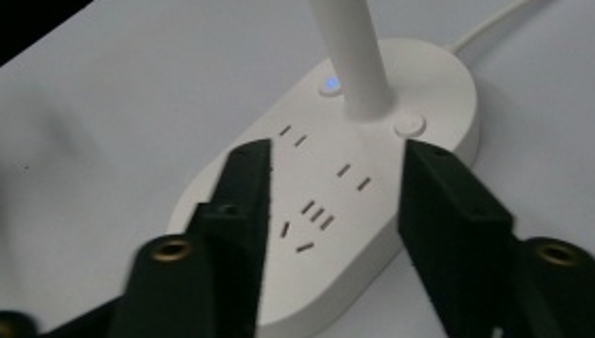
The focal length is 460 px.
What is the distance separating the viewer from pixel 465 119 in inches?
8.25

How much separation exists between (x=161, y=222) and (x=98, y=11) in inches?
11.91

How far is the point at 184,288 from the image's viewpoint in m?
0.064

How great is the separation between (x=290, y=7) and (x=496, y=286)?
1.036 feet

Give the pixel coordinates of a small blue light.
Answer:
(330, 83)

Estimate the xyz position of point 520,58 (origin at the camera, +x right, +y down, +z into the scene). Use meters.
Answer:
(0.124, -0.062, 0.254)

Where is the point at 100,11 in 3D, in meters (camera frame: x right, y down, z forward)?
(-0.206, -0.164, 0.466)

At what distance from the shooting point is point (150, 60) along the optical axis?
380mm

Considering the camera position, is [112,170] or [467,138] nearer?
[467,138]

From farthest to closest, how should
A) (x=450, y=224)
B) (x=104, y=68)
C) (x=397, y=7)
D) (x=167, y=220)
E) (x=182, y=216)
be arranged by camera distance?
(x=104, y=68) → (x=397, y=7) → (x=167, y=220) → (x=182, y=216) → (x=450, y=224)

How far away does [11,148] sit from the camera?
1.238ft

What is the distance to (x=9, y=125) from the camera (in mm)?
399

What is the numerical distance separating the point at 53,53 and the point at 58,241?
9.36 inches

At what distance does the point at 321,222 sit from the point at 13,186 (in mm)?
270

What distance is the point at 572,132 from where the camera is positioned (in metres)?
0.221

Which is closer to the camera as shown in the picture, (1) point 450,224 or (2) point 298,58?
(1) point 450,224

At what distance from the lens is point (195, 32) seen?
0.380 metres

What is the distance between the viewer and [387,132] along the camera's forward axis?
0.218 metres

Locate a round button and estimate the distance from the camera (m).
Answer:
(410, 123), 0.214 m
